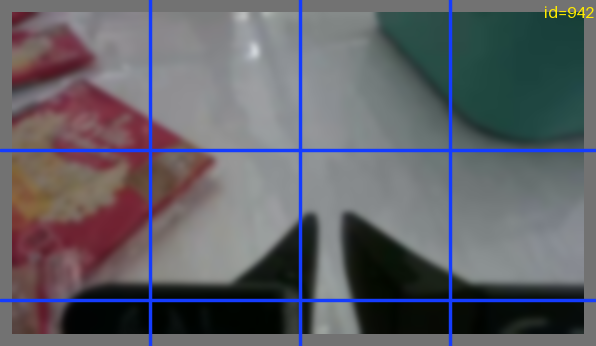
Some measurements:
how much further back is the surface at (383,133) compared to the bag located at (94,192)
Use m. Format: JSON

{"result_m": 0.052}

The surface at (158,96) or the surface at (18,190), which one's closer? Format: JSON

{"result": "surface at (18,190)"}

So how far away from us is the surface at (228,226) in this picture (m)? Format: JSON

{"result_m": 0.164}

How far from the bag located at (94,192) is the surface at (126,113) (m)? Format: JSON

{"result_m": 0.071}

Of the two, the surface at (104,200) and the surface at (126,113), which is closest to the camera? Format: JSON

{"result": "surface at (104,200)"}

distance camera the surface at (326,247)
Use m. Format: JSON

{"result_m": 0.154}

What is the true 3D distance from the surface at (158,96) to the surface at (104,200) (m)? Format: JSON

{"result_m": 0.123}

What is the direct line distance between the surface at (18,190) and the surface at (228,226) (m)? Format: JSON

{"result_m": 0.124}

